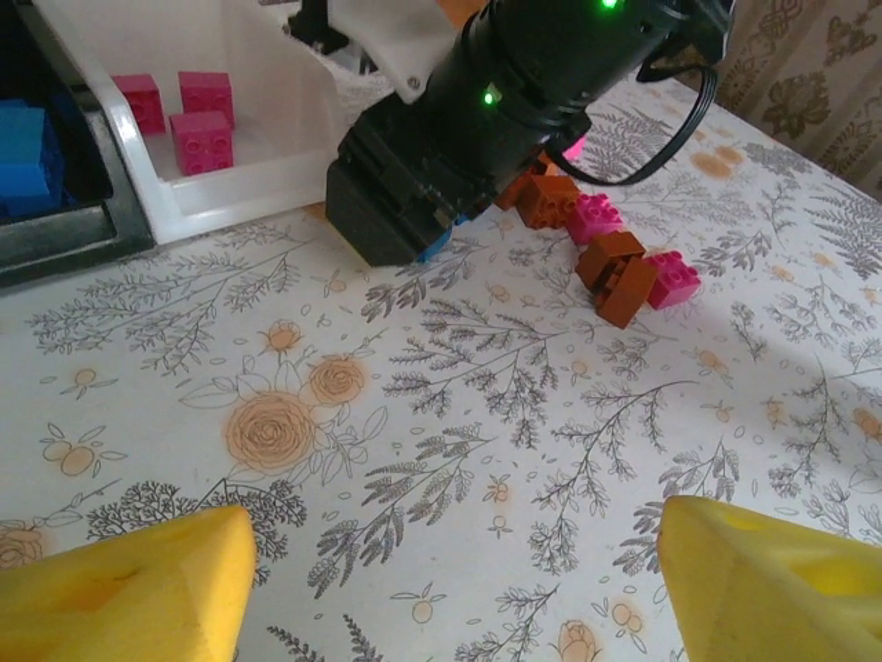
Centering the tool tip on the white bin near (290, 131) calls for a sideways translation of 10.6cm left.
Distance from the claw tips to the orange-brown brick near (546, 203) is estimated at 30.5cm.
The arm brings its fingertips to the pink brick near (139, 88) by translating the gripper 19.5cm left, 6.3cm up and 29.7cm forward.
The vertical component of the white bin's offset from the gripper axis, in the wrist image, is 3.6cm up.
